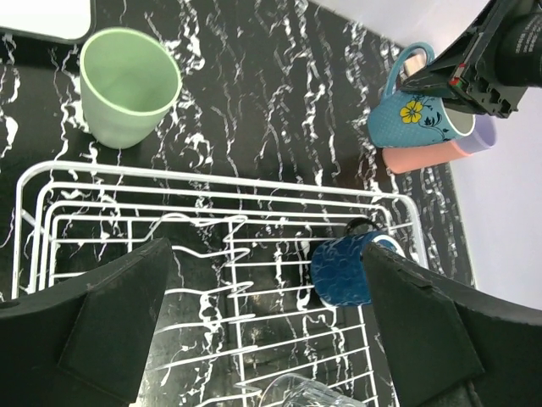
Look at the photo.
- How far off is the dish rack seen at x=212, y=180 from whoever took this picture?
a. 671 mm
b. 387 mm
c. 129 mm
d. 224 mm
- b
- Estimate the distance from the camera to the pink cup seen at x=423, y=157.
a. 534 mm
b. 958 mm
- a
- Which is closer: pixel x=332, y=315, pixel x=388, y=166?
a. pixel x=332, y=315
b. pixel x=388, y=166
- a
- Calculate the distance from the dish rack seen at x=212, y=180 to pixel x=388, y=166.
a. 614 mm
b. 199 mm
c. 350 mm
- c
